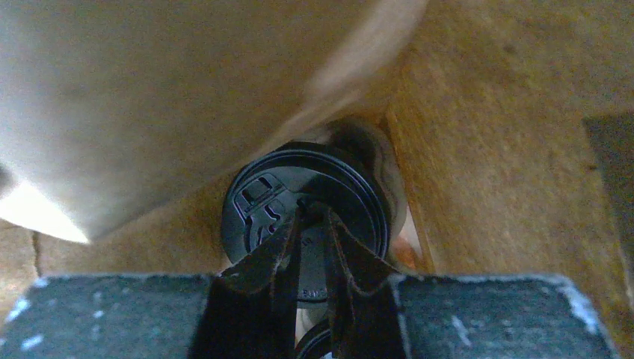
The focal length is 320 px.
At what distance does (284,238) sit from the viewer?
106 millimetres

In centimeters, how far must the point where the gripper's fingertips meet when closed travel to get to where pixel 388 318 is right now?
11.2

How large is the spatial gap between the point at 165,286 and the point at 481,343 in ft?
0.103

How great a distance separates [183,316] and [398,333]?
0.022 m

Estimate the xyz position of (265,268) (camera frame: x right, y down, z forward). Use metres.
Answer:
(-0.013, 0.022, 0.082)

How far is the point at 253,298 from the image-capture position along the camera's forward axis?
44 mm

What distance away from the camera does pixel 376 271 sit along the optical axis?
7.9cm

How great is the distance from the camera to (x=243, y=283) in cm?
7.1

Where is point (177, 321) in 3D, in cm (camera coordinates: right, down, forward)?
(-1.3, 1.4, 3.1)

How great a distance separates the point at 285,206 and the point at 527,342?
0.469ft

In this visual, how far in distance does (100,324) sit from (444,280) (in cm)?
3.4

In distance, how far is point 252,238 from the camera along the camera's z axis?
16.9 centimetres

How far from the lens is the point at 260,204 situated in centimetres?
16.9

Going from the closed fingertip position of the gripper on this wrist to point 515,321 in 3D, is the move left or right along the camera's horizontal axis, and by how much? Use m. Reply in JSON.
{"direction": "right", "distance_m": 0.021}

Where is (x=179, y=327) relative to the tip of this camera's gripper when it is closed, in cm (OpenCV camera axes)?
(-1.1, -0.3, -11.9)

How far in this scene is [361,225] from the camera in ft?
0.517

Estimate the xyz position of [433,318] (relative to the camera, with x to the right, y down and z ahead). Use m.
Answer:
(0.011, 0.013, 0.031)

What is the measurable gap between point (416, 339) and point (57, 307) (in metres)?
0.035

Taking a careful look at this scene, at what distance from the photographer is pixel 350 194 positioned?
157 millimetres

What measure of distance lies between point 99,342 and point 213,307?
11 mm

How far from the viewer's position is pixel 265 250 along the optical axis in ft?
0.312
